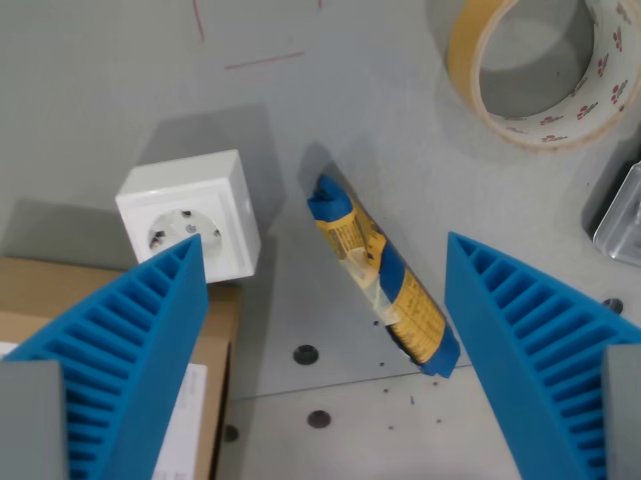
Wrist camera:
### left or right: which way does the blue bag @ column 379, row 277 go to reach the tape roll?
right

### Along the horizontal axis of the image, is the blue bag @ column 379, row 277 left or right of the cardboard box @ column 60, row 300?
right

### Moving the blue bag @ column 379, row 277 toward the white socket: is that a move to the left or to the right in this view?
left

### Which way does the white socket have to go in the picture to reach the tape roll? Up or down?
up

